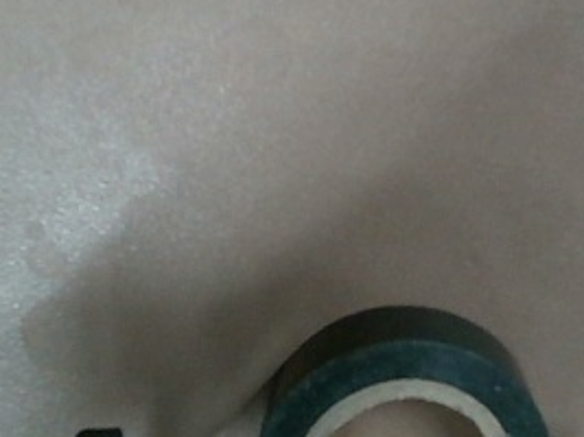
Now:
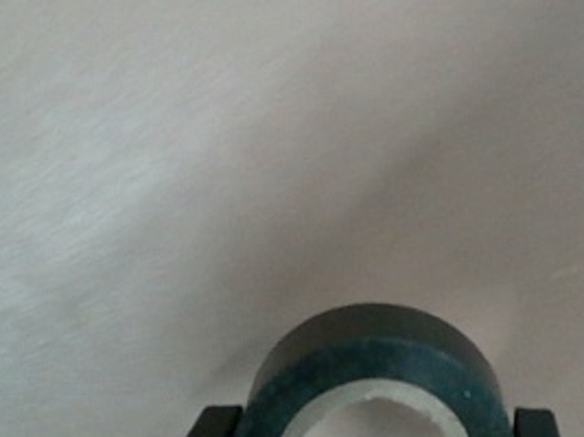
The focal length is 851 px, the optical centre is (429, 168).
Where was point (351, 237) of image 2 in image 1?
[541, 108]
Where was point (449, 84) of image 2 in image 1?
out of view
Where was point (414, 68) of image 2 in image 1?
out of view
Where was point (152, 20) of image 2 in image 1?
out of view
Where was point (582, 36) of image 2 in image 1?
out of view
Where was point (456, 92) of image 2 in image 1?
out of view
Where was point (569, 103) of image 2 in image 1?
out of view
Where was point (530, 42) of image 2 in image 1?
out of view
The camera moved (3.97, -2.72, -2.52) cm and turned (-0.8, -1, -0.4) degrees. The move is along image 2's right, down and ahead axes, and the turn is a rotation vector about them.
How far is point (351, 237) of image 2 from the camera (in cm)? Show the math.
Match in image 1: (541, 108)
Lens distortion: small
Without the rotation = (541, 108) rotated by (0.8, 1, 0.4) degrees = (557, 97)
Parallax in x = 557 − 351 = 206 px
Pixels from centre = 557 − 429 = 128 px
Depth = (focal length × move right − pixels from centre × move ahead) ÷ parallax = (851 × 3.97 − 128 × (-2.52)) ÷ 206 = (3378.47 − (-322.56)) ÷ 206 = 3701.03 ÷ 206 = 18.0 cm
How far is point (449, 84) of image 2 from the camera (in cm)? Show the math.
Match in image 1: out of view, so can't triangulate
Depth by eye ≈ 17.5 cm
